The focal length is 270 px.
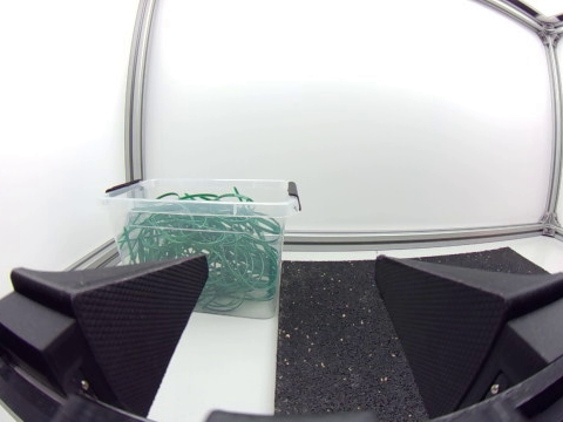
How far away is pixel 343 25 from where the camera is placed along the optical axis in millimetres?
519

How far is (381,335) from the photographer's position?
300 millimetres

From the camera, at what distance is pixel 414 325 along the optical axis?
0.074 meters

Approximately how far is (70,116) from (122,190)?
19.1 cm

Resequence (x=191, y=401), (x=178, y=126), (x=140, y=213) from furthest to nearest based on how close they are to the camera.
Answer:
(x=178, y=126) > (x=140, y=213) > (x=191, y=401)

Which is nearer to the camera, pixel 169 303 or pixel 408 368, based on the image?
pixel 169 303

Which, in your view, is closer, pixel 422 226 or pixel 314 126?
pixel 314 126

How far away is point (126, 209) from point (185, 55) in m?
0.449

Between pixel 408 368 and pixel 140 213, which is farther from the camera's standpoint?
pixel 140 213

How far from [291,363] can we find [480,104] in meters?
0.774

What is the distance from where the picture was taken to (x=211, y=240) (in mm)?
321

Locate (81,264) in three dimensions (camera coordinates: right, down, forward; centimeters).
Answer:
(-37.4, 10.7, 38.9)

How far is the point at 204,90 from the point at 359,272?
1.736ft

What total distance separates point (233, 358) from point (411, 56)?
28.58 inches

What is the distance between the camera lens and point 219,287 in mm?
347

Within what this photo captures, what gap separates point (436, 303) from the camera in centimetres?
6.3

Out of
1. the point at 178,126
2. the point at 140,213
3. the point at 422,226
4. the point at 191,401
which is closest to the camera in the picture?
the point at 191,401

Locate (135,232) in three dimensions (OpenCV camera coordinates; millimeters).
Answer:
(-200, 33, 326)

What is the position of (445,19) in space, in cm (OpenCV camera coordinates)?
(45.6, -52.6, 49.0)

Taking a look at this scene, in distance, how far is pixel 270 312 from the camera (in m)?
0.360

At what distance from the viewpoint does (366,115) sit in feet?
1.897

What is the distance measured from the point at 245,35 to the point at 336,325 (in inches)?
24.75

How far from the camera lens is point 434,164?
60.2 cm
